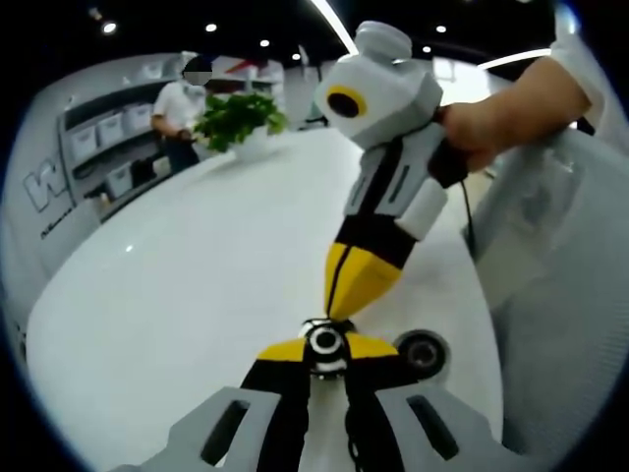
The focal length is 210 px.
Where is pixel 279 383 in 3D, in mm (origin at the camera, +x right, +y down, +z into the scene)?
(-15, 51, 62)

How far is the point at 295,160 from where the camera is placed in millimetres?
629

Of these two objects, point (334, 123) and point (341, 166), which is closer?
point (334, 123)

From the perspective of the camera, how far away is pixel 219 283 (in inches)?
7.93

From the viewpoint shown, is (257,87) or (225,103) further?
(257,87)

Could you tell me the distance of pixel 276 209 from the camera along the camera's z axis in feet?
1.087

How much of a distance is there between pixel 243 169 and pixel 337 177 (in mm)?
380

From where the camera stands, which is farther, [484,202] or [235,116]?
[235,116]

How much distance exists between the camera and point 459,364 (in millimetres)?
105

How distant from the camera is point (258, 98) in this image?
594 mm

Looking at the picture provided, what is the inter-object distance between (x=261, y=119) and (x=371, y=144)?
0.640 metres

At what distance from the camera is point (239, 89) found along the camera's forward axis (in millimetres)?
2645

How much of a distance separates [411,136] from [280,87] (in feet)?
15.724

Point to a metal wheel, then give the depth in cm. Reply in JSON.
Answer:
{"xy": [324, 341], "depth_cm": 12.6}

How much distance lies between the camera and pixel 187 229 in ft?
1.056

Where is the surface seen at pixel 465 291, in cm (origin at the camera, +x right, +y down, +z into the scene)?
(13.2, 4.5, 15.6)

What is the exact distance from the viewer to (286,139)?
1231mm

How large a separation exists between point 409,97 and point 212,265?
25.3cm
